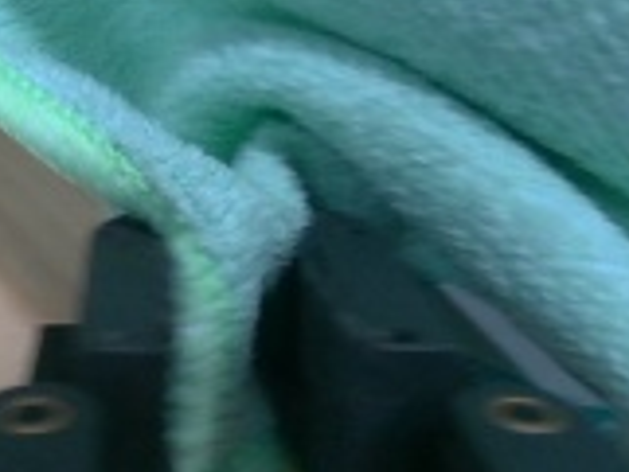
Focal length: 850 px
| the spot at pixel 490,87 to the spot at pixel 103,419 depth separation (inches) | 1.0 |
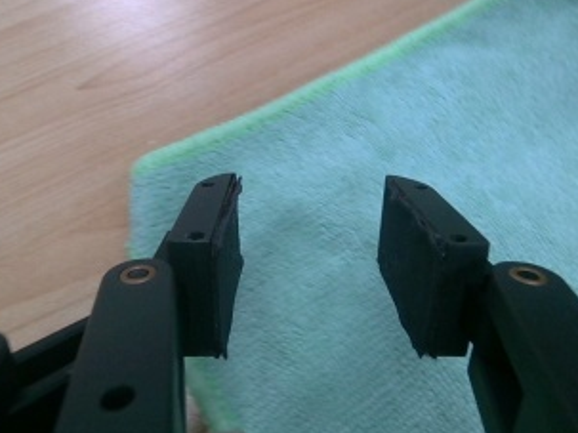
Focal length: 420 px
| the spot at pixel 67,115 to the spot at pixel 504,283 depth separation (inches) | 3.0 |
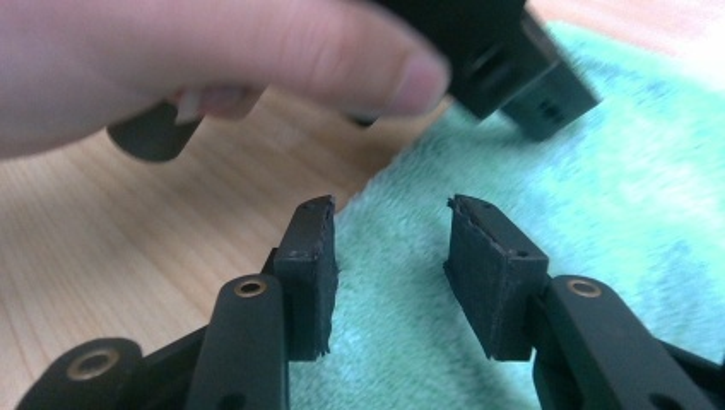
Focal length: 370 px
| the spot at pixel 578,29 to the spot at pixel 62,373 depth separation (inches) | 4.3 |
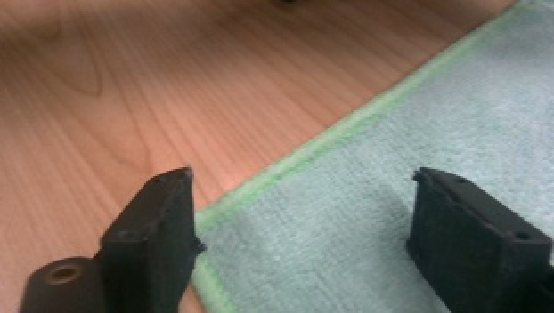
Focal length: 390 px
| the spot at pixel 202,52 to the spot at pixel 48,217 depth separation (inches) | 1.5 |
